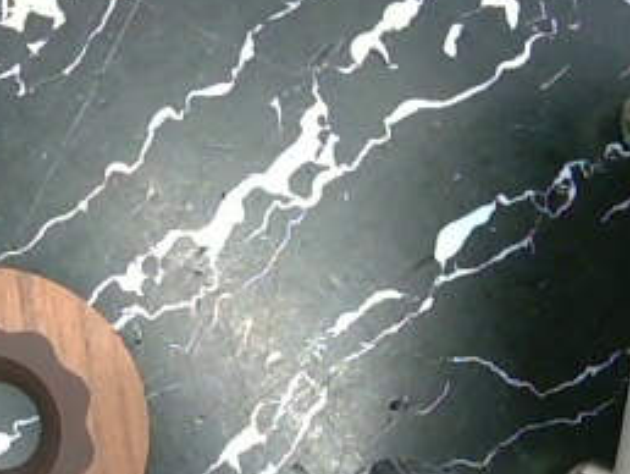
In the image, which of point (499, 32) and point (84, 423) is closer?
point (84, 423)

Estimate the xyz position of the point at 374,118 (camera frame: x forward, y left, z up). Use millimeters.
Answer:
(334, -18, 38)

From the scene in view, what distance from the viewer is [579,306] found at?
33.8 cm

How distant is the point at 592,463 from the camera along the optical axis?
1.053 ft

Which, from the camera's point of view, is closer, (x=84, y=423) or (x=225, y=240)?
(x=84, y=423)

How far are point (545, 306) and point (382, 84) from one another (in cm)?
9.2

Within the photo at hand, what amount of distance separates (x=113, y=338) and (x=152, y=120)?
7.8 centimetres

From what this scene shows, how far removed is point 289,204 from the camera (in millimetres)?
325

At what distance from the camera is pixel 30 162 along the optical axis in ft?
1.022

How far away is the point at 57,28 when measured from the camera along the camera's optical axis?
0.319 meters

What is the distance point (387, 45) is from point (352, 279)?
0.079 meters

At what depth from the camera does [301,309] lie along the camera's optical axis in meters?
0.321

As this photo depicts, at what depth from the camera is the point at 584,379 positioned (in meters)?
0.336

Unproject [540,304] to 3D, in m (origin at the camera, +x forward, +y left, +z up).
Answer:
(0.336, -0.074, -0.023)

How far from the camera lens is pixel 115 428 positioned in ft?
0.916

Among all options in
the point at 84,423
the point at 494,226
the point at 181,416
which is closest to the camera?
the point at 84,423

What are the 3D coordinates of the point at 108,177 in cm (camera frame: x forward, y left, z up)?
(31.6, 6.8, 2.0)

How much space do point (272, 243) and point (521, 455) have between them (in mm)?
109

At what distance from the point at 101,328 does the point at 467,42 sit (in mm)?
157

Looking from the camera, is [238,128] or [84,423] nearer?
[84,423]

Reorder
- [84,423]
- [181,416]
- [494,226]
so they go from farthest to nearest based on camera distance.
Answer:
[494,226], [181,416], [84,423]

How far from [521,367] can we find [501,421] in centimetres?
1.9

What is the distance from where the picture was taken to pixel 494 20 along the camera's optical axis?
1.134 feet
